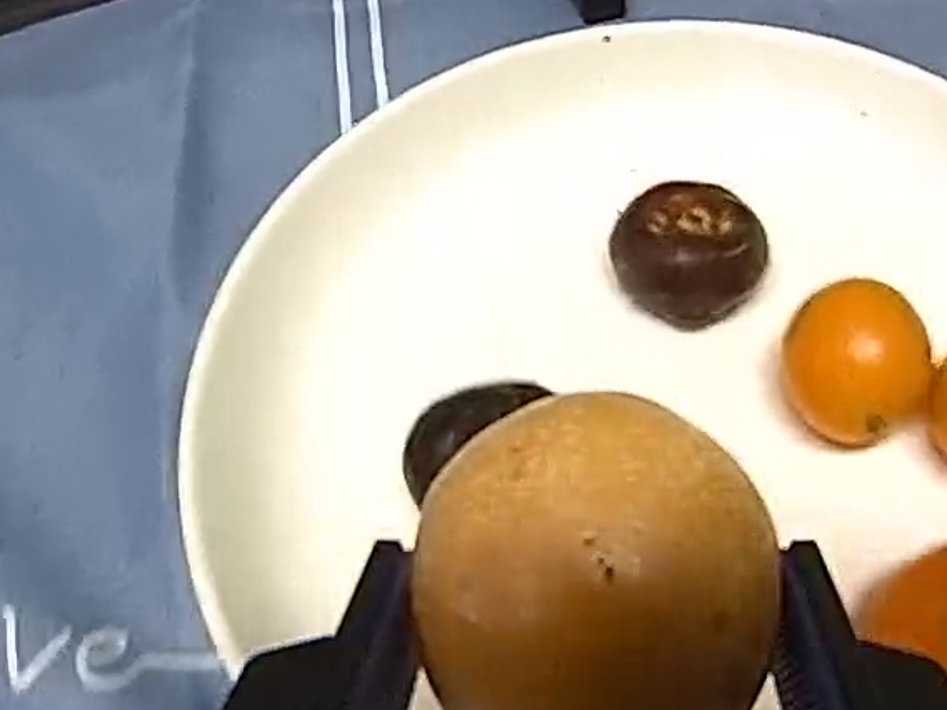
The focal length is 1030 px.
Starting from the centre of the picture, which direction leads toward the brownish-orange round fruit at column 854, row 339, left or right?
Right
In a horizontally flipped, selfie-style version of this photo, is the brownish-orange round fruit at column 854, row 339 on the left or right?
Left
